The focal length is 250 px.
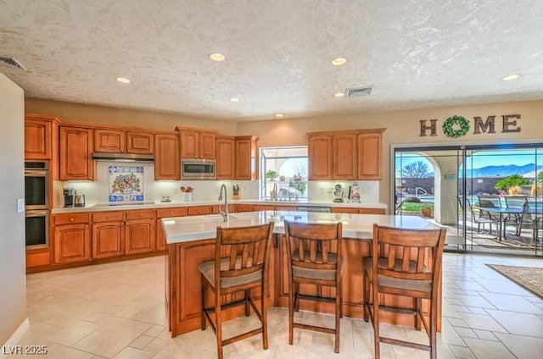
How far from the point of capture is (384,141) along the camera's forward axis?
546 centimetres

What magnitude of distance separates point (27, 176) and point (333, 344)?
4.78 m

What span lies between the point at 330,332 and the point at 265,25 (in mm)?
2750

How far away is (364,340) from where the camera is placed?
227 centimetres

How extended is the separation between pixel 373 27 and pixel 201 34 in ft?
5.37

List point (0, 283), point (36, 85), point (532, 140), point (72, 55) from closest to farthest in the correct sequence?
point (0, 283), point (72, 55), point (36, 85), point (532, 140)

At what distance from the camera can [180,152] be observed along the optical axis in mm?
5359

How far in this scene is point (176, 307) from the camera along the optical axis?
7.72ft

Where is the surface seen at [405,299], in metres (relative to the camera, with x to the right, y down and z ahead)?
(1.30, 1.17, 2.47)

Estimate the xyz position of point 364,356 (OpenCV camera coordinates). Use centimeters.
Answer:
(76, 145, 208)

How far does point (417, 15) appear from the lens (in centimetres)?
220

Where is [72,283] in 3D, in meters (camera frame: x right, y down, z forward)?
(-2.81, 1.47, 3.60)

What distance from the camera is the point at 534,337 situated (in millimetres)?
2322

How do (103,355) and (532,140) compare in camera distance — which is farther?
(532,140)

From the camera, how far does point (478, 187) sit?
201 inches

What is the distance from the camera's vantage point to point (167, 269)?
7.98ft

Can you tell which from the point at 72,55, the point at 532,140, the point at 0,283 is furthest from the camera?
the point at 532,140

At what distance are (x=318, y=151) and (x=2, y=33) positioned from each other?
4.84 m

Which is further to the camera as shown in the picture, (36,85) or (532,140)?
(532,140)

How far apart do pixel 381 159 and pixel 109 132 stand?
532 cm

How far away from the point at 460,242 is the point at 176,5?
6093 mm

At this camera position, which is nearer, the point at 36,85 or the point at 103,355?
the point at 103,355

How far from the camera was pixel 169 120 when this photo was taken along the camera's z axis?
5625 mm
